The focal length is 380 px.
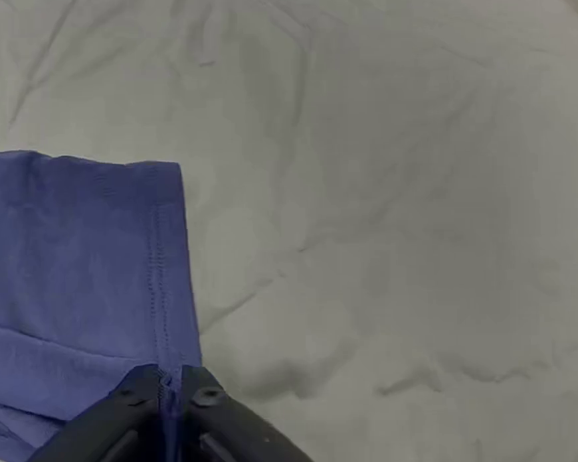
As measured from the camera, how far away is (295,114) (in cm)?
21.9

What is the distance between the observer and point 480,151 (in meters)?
0.245

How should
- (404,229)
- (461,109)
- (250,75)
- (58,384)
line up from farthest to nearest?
(461,109) > (250,75) > (404,229) > (58,384)

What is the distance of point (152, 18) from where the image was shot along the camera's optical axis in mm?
237

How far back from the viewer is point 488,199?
8.93 inches

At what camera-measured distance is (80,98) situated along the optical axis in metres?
0.192

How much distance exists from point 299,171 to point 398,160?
65mm

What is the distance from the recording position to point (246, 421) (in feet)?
0.261

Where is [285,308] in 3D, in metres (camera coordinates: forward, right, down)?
(0.168, -0.001, 0.034)

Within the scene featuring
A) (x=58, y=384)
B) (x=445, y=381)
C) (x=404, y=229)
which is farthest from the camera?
(x=404, y=229)

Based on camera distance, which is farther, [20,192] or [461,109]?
[461,109]

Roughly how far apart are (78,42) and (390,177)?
227 millimetres

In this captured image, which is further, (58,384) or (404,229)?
(404,229)

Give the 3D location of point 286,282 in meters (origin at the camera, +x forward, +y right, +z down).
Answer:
(0.173, -0.001, 0.023)

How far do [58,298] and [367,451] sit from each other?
14.7 cm

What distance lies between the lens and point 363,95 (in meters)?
0.241

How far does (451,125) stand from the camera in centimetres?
24.9

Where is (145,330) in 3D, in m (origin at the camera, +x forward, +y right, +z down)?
(0.135, -0.054, 0.039)

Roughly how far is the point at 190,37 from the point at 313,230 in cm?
16.2

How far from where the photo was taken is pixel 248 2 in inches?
10.54

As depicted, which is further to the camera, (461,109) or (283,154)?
(461,109)

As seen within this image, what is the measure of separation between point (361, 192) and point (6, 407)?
0.196m

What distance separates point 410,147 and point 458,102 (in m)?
0.078
